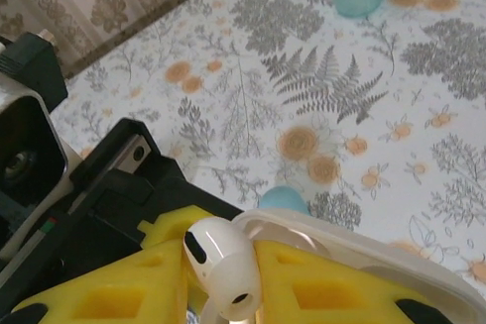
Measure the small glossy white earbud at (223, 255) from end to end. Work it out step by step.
Actual size ≈ 2.2 cm
Edge pixels: (203, 218), (254, 312)
Size in the image = √((254 − 203)² + (312 − 218)²) = 107 px
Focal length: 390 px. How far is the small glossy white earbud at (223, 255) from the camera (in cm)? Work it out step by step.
Distance = focal length × actual size ÷ size in the image = 390 × 2.2 ÷ 107 = 8.0 cm
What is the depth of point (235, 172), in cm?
40.2
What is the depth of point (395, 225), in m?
0.313
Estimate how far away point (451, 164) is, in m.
0.326
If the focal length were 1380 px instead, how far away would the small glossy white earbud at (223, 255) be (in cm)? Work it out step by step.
Distance = focal length × actual size ÷ size in the image = 1380 × 2.2 ÷ 107 = 28.4 cm
